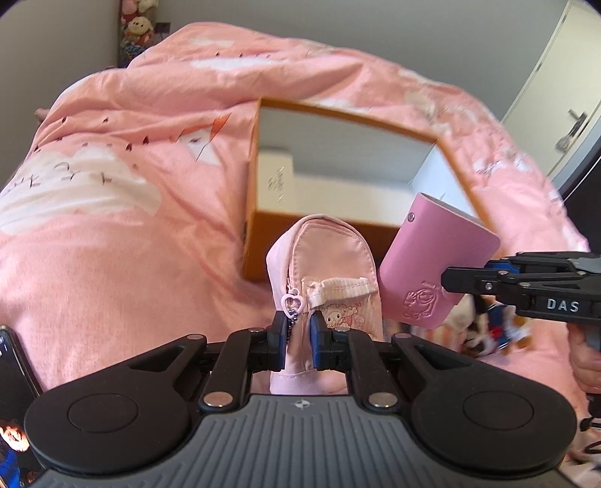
Depth of the spot near (488, 327) from the viewer, in millimetres? A rough figure will do. Tell me briefly.
272 mm or so.
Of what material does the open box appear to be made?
Apparently cardboard
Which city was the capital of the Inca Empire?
Cusco
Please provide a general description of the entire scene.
Two black grippers are working above a bed covered with a rumpled pink patterned duvet. The nearer gripper is at a small pink zipped pouch, while another at the right holds a flat pink item with an embossed design. An open brown box with a pale interior rests on the bed, and a white door is visible in the background.
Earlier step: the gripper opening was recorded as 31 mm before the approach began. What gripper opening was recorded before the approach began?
31 mm
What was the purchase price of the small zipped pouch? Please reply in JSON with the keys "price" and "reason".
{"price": null, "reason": "The price cannot be determined from the photo."}
Judge whether point (463, 122) lies more than 2000 mm away from the camera. Reply YES or NO.
NO.
Checking: how far is the pink duvet near (112, 244) from the spot near (488, 327), in millimetres? A rough figure will do. Tell me briefly.
Approximately 389 mm.
